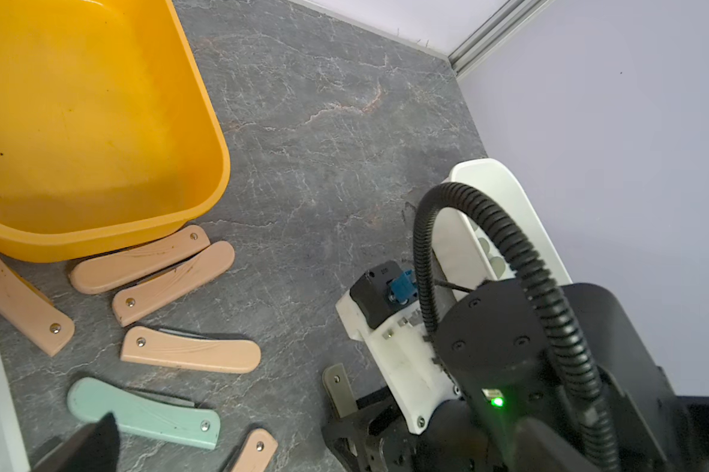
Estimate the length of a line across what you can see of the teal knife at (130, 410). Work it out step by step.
Actual size: about 9.7 cm
Endpoints: (67, 395), (219, 432)
Apparent size = sqrt((219 - 67)^2 + (432 - 395)^2) = 156 px
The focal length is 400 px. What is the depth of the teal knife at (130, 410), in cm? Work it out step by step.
Distance from the camera = focal length * actual size / apparent size = 400 * 9.7 / 156 = 24.9 cm
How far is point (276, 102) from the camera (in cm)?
45.0
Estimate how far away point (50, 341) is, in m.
0.25
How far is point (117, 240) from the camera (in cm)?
25.1
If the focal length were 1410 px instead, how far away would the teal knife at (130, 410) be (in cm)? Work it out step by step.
Distance from the camera = focal length * actual size / apparent size = 1410 * 9.7 / 156 = 87.7 cm
